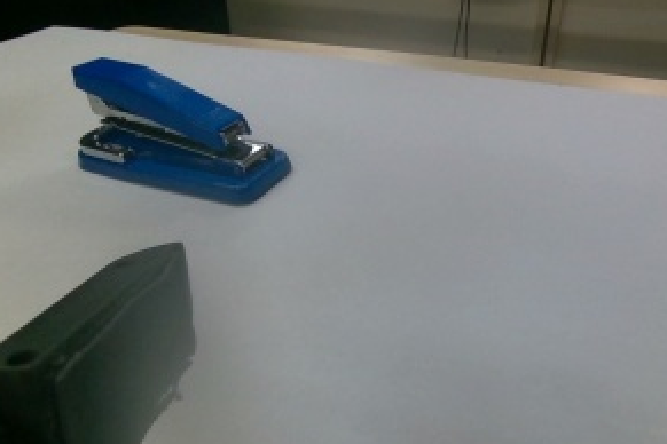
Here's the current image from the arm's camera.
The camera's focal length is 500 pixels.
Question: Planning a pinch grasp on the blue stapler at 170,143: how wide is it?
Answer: For the blue stapler at 170,143, the width is 2.2 in.

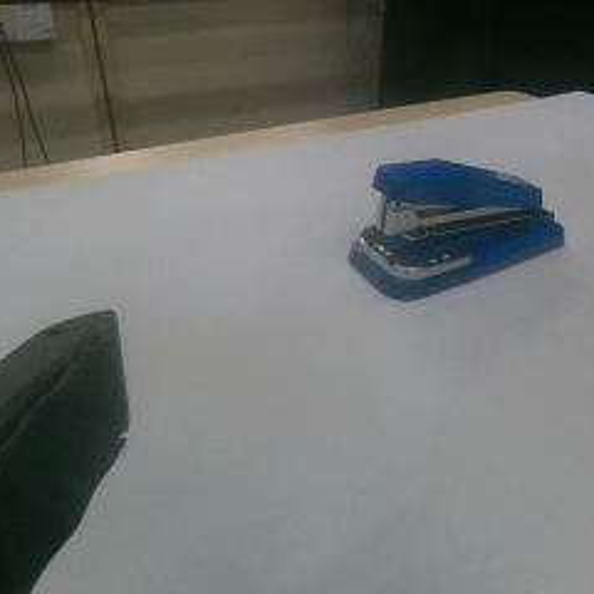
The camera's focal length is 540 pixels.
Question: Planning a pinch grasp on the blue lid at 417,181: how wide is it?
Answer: For the blue lid at 417,181, the width is 0.9 in.

